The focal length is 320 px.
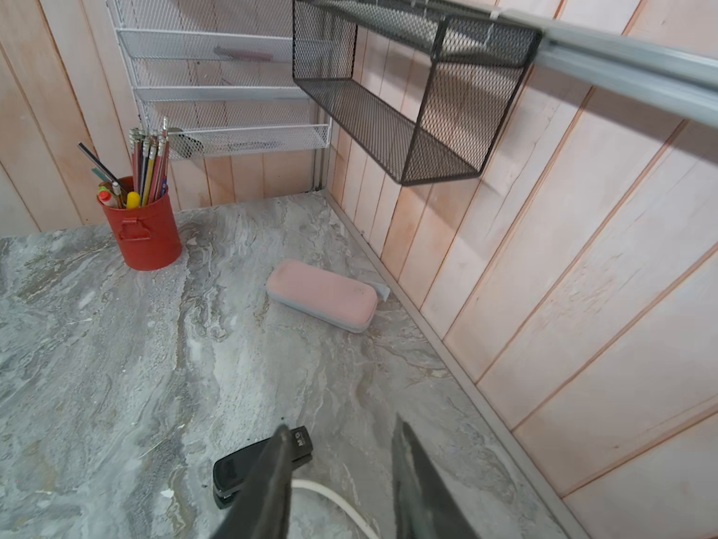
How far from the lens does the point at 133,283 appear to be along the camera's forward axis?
1.608 feet

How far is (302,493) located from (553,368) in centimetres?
31.2

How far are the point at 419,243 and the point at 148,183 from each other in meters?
0.433

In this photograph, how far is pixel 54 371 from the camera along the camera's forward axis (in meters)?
0.379

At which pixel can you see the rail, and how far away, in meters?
(694, 91), 0.212 meters

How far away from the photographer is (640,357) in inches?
12.10

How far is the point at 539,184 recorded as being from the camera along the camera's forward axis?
356mm

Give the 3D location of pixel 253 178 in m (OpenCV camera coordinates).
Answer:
(-0.250, -0.199, 0.726)

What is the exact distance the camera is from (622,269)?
0.305 m

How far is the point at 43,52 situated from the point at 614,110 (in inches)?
29.73

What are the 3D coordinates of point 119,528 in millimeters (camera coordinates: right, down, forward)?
(-226, 228, 293)

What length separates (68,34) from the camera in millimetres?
458

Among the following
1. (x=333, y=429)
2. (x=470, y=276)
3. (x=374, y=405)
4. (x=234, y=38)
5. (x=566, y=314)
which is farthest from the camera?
(x=234, y=38)

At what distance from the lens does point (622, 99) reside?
28.2 centimetres

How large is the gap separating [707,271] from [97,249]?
77.5 centimetres

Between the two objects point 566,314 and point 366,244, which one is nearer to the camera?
point 566,314

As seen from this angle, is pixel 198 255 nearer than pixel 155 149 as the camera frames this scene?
No

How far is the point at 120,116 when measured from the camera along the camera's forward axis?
0.547 meters

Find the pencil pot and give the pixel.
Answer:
(141, 229)
